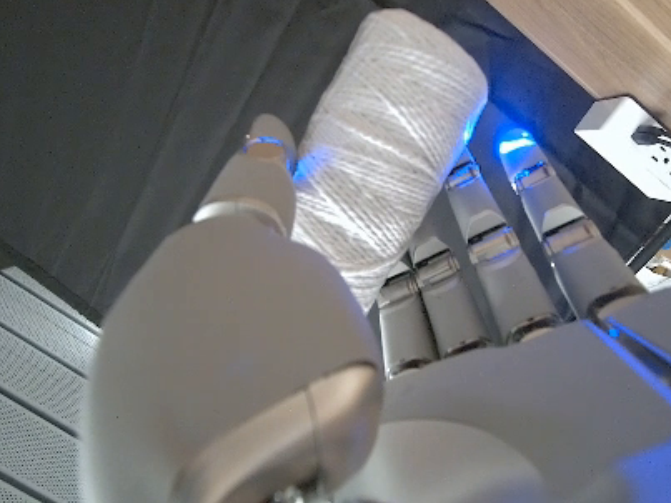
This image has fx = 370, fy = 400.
Q: The spot at pixel (628, 212) or the spot at pixel (52, 2): which one is nearer the camera?
A: spot at pixel (628, 212)
Q: Please determine how far apart the spot at pixel (24, 97) and the spot at pixel (243, 39) are. Answer in centimetres. Just the number.
A: 43.4
Q: In the actual world, the spot at pixel (177, 67) is how far from the spot at pixel (52, 2), in centimetres? Just the number.
A: 22.5
Q: How far from the camera would you say the spot at pixel (177, 67) is, in centimetres? Just the number.
A: 64.9
